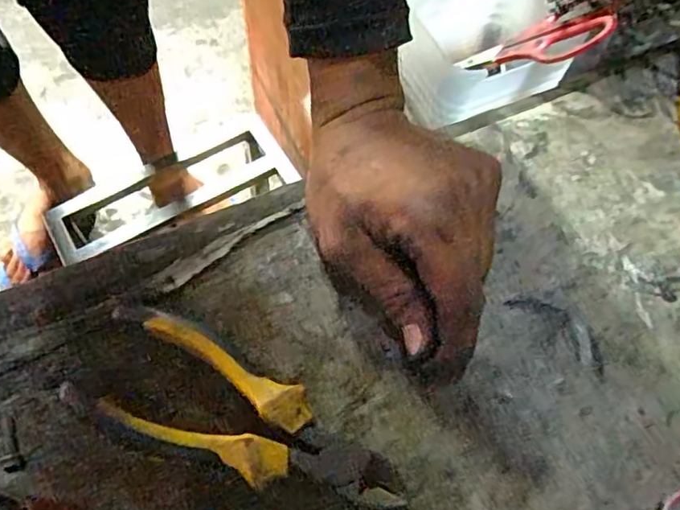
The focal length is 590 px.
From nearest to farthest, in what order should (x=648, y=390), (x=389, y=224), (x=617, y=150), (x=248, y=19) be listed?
(x=389, y=224) → (x=648, y=390) → (x=617, y=150) → (x=248, y=19)

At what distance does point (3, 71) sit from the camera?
2.235ft

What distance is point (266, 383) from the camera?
0.269 m

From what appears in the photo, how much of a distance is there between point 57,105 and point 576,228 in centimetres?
97.1

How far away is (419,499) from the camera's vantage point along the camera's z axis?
0.266 m

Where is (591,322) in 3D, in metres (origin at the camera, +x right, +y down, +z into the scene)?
(0.124, 0.034, 0.309)

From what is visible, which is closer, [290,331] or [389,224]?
[389,224]

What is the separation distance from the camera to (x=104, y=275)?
0.305 metres

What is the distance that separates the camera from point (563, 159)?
35.9 centimetres

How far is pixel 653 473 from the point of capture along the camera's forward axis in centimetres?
27.8

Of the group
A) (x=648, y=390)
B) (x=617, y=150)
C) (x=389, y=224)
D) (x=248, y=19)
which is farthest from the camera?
(x=248, y=19)

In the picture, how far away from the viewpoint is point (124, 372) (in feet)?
0.925

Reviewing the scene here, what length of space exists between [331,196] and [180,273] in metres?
0.091

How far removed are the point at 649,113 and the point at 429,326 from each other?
0.209 m

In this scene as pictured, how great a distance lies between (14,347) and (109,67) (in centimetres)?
52.7

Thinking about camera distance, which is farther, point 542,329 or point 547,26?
point 547,26

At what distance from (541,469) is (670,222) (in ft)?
0.517

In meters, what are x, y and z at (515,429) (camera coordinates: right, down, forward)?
(0.080, 0.080, 0.282)

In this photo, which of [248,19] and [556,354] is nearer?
[556,354]

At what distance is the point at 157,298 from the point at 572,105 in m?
0.275

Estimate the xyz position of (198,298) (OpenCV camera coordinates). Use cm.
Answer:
(-7.4, 2.2, 30.0)

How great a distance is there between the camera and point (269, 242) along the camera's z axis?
0.320 m

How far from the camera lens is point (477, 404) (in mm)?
285
